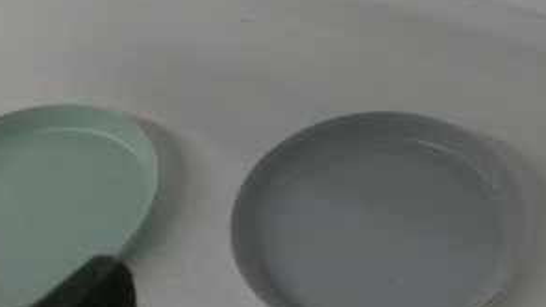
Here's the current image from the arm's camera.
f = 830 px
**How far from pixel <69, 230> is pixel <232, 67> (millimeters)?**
189 millimeters.

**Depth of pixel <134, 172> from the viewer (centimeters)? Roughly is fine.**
61 centimeters.

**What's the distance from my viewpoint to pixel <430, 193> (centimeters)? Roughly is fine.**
55 centimeters.

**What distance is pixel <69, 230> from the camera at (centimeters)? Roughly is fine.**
58 centimeters.

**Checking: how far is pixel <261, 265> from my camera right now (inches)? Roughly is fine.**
21 inches.

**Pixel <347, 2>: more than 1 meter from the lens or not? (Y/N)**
N.

